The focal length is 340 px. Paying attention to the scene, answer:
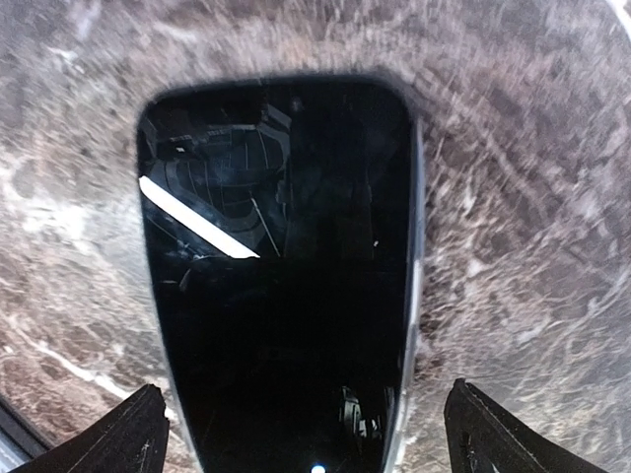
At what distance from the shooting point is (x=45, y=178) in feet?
0.328

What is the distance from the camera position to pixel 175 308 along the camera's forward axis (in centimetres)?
10.4

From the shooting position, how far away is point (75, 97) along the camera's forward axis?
9.4 centimetres

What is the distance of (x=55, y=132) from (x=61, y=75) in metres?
0.022

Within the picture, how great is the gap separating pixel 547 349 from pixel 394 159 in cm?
9.3

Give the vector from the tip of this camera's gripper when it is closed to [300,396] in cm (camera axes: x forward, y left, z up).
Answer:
(1.4, 0.2, -0.3)

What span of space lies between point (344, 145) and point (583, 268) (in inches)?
3.87

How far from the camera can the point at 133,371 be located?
0.366 feet

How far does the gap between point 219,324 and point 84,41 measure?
0.113m

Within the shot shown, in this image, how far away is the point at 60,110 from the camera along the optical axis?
0.095m

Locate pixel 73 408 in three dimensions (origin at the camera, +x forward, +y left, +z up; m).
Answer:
(0.119, 0.110, -0.080)

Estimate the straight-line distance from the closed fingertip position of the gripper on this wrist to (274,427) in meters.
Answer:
0.027

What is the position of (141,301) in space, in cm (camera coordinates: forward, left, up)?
(10.6, 5.7, -2.2)

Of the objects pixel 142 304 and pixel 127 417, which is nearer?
pixel 127 417

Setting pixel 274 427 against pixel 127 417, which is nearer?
pixel 127 417

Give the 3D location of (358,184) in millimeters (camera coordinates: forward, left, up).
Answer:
(94, -15, 15)

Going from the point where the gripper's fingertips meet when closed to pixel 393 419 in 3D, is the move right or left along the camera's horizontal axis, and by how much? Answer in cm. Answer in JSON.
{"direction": "right", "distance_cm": 3.1}

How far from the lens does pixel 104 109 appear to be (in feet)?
0.310

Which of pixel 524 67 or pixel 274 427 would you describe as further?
pixel 274 427

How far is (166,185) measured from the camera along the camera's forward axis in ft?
0.319

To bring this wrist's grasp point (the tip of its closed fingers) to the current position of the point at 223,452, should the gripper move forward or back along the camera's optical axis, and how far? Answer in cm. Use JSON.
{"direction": "forward", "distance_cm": 2.1}

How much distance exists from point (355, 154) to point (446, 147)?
0.090 ft

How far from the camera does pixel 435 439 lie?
0.110 metres

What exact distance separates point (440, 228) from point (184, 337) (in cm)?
8.9

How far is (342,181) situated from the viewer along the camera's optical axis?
9.4 centimetres
